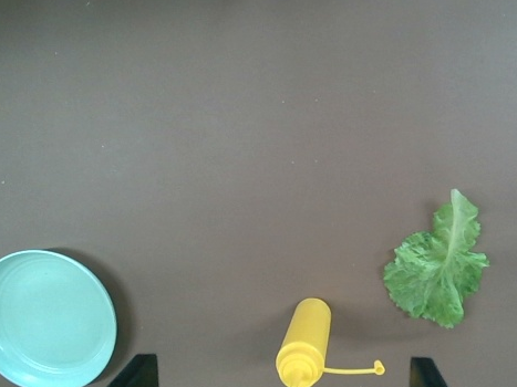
**Question:** If the leaf started tipping sideways toward the yellow squeeze bottle near (x=302, y=353), which side of the leaf, left or right as the camera sees it, would need a brace?
a) right b) left
**Answer:** b) left

**Question:** If a card slides sideways across the lens and the leaf is still visible after the yellow squeeze bottle near (x=302, y=353) is hidden, which side did the card come from, left or right?
a) left b) right
**Answer:** a) left

